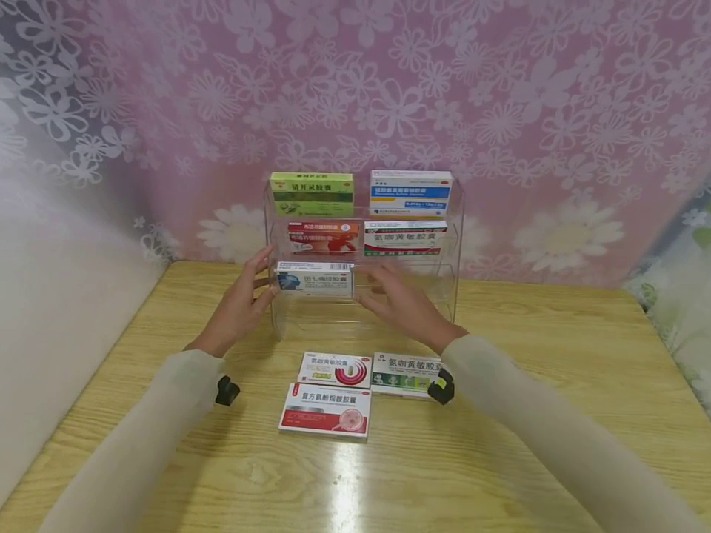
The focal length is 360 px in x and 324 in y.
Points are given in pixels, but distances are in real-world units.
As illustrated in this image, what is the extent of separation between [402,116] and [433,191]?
12.9cm

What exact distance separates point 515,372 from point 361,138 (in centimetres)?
40.8

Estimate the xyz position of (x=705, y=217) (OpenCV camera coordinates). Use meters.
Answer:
(0.588, -0.091, 0.575)

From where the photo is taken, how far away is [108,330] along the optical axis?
0.624 meters

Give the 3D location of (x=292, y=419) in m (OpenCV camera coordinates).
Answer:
(-0.092, 0.250, 0.529)

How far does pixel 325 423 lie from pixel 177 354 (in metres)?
0.234

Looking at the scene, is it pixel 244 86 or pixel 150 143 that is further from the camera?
pixel 150 143

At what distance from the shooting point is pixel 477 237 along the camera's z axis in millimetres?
675

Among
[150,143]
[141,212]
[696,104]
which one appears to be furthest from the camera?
[141,212]

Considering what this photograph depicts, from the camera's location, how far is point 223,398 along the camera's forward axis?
0.490 metres

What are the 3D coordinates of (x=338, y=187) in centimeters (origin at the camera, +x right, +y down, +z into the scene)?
(-2.6, -13.5, 54.7)

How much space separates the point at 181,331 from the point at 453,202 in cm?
55.5

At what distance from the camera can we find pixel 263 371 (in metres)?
0.597

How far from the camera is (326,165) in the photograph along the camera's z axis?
57.3cm

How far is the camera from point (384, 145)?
1.735ft

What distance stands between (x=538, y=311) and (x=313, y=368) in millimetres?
453

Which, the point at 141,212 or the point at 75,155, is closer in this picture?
the point at 75,155

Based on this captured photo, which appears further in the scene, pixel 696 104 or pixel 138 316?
pixel 138 316

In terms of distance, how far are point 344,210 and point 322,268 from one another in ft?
0.363

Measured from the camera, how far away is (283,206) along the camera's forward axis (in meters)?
0.577

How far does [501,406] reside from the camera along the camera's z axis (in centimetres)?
37.2

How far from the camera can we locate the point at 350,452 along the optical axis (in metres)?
0.510

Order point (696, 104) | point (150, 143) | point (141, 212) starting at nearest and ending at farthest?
point (696, 104)
point (150, 143)
point (141, 212)
